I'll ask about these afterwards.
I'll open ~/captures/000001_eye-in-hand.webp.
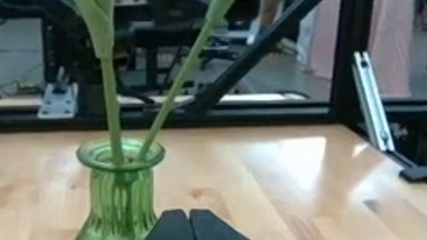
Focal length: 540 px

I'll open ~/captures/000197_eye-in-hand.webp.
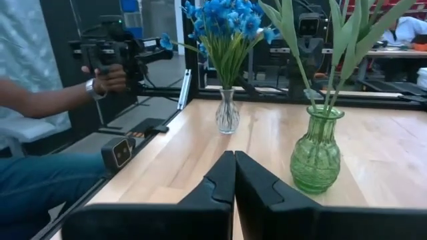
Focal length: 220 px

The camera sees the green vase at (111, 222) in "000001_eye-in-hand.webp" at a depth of 30.4 centimetres.
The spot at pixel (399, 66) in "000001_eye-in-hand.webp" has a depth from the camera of 425.2 centimetres.
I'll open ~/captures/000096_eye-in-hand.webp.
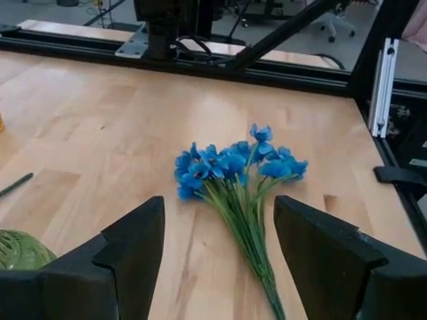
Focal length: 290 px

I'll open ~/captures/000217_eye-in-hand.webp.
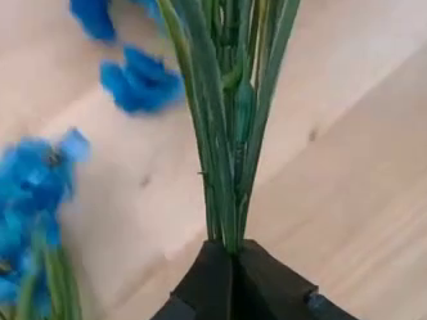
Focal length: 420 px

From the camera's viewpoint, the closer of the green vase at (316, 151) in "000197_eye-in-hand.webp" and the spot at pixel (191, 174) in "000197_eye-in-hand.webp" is the green vase at (316, 151) in "000197_eye-in-hand.webp".
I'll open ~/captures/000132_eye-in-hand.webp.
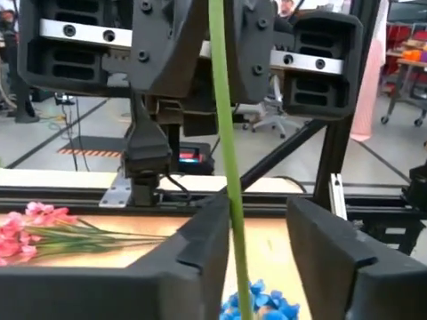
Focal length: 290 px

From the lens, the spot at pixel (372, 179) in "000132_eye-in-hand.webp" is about 280.4 centimetres away.
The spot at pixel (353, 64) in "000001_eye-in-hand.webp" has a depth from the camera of 81.2 centimetres.
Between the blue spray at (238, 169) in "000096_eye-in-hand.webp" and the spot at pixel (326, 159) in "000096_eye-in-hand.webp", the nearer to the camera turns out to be the blue spray at (238, 169) in "000096_eye-in-hand.webp".
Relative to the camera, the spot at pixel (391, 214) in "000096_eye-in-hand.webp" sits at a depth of 33.9 centimetres.
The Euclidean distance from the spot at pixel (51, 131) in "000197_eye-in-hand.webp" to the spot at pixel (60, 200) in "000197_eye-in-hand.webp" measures 155.0 centimetres.
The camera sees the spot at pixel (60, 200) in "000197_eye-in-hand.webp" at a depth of 71.4 centimetres.
